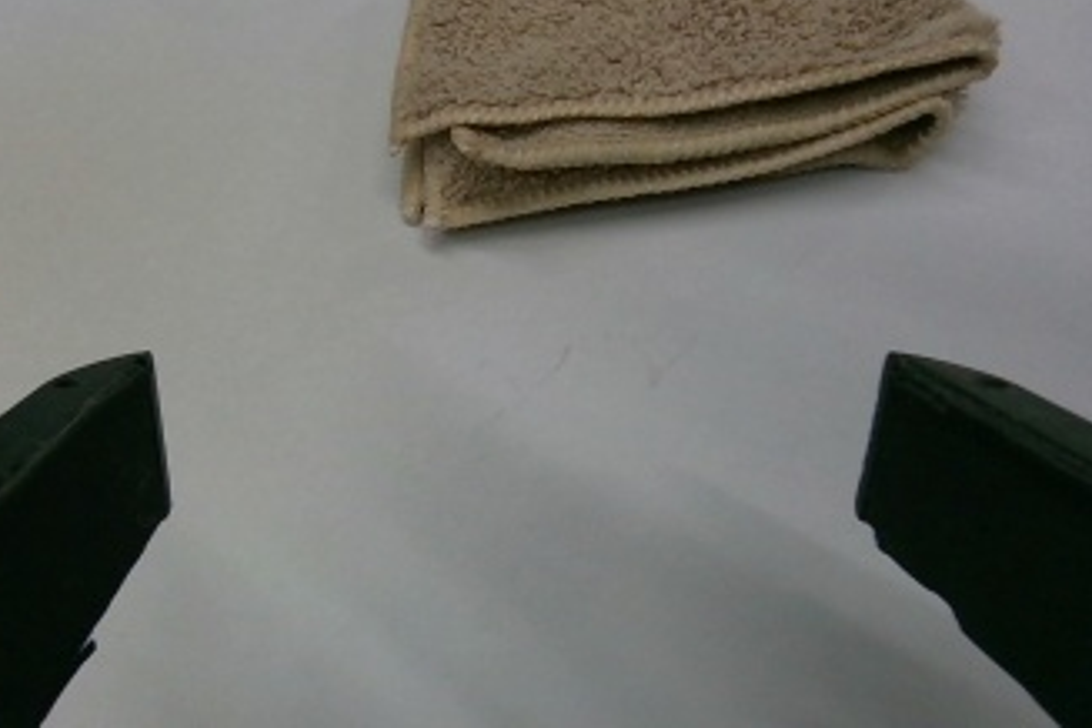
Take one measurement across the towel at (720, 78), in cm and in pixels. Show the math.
True size: about 12.8 cm
Opposite edges: (395, 78), (983, 78)
Size in pixels = 983 - 395 = 588 px
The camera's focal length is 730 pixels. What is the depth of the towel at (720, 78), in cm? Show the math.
Depth = focal length * true size / size in pixels = 730 * 12.8 / 588 = 15.9 cm
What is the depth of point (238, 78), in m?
0.237
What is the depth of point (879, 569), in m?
0.115
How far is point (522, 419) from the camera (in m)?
0.144
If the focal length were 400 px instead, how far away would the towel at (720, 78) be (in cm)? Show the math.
Depth = focal length * true size / size in pixels = 400 * 12.8 / 588 = 8.7 cm
